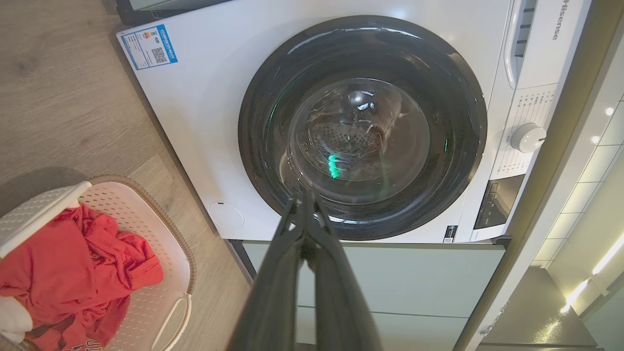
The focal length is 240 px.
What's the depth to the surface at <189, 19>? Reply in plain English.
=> Maybe 0.419 metres.
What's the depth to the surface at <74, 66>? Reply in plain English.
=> Maybe 0.414 metres.
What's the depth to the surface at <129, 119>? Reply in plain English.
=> Maybe 0.516 metres.
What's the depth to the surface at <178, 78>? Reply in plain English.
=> Maybe 0.486 metres.
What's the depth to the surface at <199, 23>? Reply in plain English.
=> Maybe 0.419 metres.
